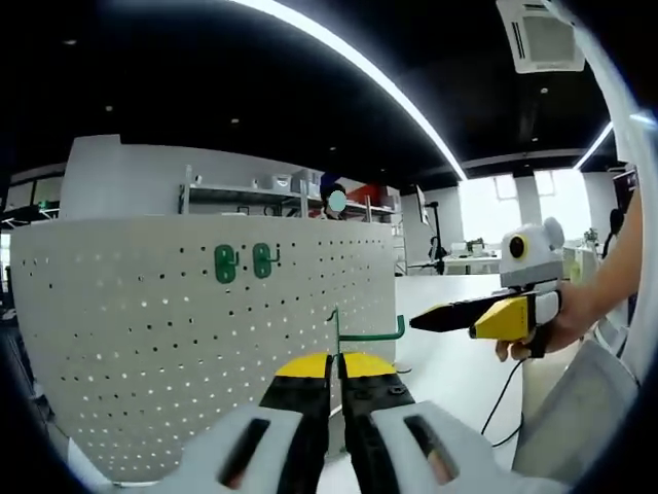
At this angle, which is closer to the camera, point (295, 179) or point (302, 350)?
point (302, 350)

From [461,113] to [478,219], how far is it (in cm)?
306.4

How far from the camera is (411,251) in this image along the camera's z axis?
522.2 centimetres

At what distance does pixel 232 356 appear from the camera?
8.92 inches

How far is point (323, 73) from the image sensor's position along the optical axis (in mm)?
1753

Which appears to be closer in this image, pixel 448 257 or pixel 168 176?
pixel 168 176

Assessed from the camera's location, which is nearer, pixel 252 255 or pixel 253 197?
pixel 252 255

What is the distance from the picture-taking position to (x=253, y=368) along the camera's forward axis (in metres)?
0.244

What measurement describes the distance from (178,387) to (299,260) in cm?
24.3

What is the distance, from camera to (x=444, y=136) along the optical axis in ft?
10.325

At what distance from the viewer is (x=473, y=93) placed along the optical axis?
190.6 centimetres

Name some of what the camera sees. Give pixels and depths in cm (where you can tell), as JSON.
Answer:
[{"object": "white table", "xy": [452, 360], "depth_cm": 46.7}, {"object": "green hook", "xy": [365, 338]}, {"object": "white perforated mounting plate", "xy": [134, 329]}]

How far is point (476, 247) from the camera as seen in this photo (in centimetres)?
329.8

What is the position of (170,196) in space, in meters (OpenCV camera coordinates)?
(-1.914, -0.657, 2.000)

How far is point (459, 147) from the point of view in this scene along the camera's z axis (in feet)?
11.510

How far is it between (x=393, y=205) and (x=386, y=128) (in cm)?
205.6

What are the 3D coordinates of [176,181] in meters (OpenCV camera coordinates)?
(-1.883, -0.847, 2.049)

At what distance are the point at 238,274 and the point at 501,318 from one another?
25.8cm
